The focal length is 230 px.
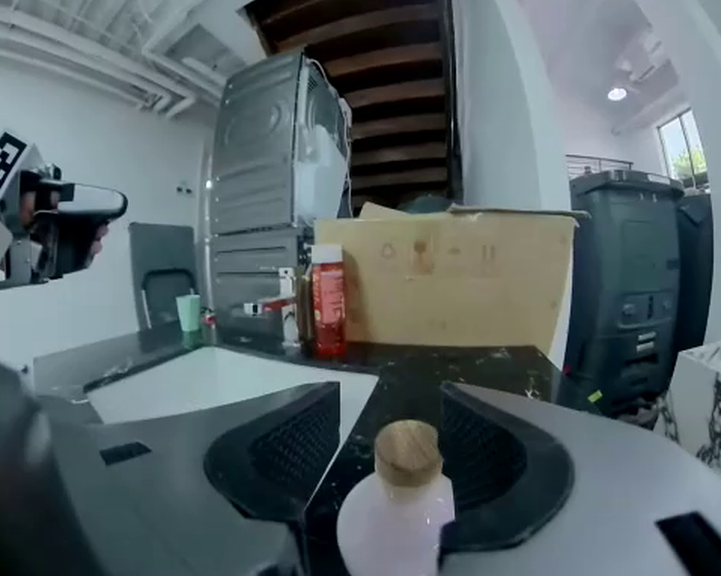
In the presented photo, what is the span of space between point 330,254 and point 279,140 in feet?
2.20

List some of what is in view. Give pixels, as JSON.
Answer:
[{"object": "small pale pink bottle", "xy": [396, 527]}]

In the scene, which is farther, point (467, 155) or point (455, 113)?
point (467, 155)

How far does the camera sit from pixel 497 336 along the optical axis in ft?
1.28

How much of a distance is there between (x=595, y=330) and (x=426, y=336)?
0.67m

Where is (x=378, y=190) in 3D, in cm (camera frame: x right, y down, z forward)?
(17.6, -104.2, 228.0)

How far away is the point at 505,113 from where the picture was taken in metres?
0.63

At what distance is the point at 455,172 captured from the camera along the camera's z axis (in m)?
1.89

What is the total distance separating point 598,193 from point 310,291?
95.6cm

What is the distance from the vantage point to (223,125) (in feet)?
2.78

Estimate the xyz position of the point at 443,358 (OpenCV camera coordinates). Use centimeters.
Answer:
(14.4, 12.9, 38.1)

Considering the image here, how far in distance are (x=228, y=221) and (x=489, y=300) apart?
3.312 feet

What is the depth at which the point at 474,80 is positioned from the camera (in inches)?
38.02

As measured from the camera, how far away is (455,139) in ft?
5.26

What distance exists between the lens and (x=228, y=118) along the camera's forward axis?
836 mm

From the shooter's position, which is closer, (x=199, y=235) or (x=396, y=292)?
(x=396, y=292)

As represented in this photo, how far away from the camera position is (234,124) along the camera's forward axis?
829 millimetres

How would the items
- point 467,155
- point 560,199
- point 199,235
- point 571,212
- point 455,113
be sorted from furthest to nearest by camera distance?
1. point 199,235
2. point 467,155
3. point 455,113
4. point 560,199
5. point 571,212
